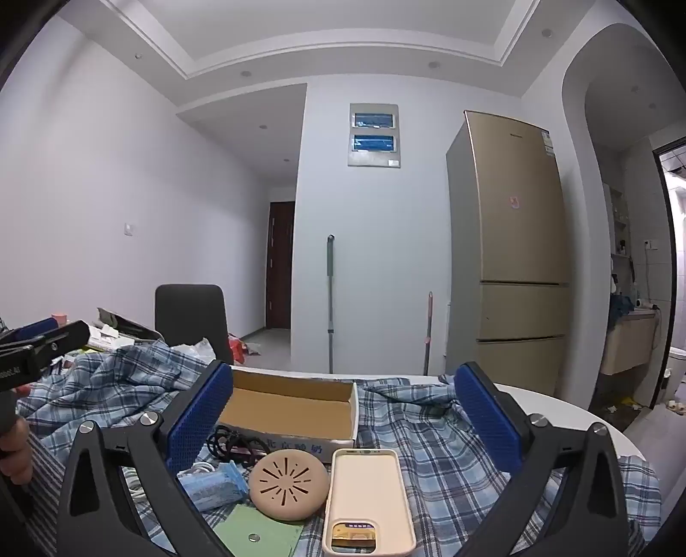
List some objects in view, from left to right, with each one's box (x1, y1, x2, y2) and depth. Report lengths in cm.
dark gray chair: [155, 284, 233, 364]; 105.4 cm
blue tissue pack: [179, 461, 249, 512]; 17.8 cm
black coiled cable: [206, 425, 271, 467]; 26.1 cm
open cardboard box: [219, 369, 358, 464]; 37.9 cm
round beige slotted disc: [248, 449, 329, 521]; 19.3 cm
beige phone case: [322, 449, 416, 557]; 20.6 cm
gray electrical panel box: [348, 103, 400, 168]; 148.6 cm
gold refrigerator: [446, 111, 570, 395]; 96.3 cm

